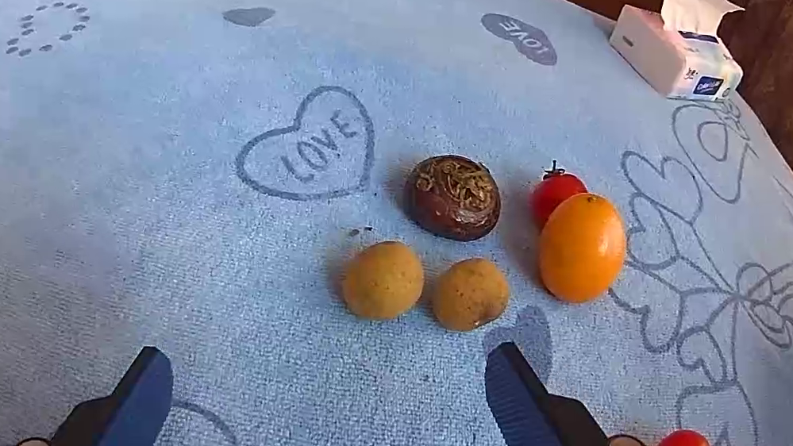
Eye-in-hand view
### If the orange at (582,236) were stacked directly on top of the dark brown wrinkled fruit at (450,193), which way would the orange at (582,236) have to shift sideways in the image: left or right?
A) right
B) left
B) left

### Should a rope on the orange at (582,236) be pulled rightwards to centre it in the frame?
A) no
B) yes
A) no

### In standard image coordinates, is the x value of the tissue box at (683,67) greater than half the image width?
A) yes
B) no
A) yes

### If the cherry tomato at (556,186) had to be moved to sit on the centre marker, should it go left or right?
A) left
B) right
A) left

